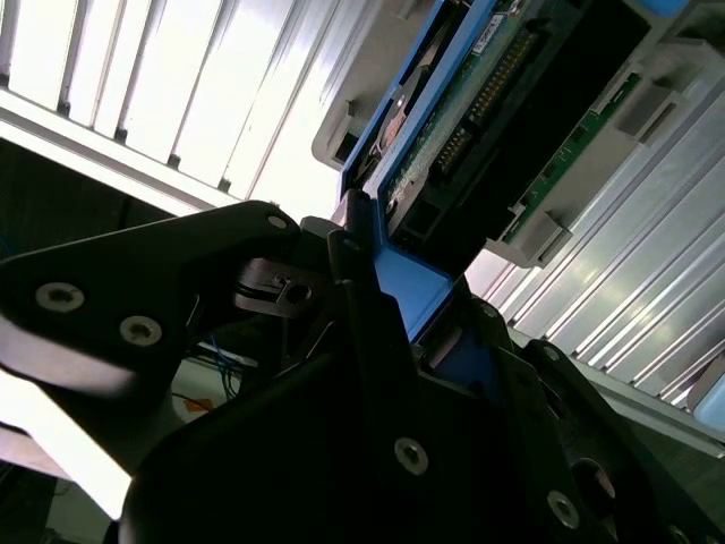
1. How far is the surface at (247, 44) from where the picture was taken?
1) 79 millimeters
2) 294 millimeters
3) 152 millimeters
2
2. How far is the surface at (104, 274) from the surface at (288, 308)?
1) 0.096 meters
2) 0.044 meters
2
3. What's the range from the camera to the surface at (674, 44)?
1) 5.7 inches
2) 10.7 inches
2
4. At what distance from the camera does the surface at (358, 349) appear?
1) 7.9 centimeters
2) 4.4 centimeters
1
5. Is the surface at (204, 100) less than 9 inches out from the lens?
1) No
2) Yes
1
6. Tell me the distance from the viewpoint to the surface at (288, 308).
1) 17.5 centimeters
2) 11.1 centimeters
2
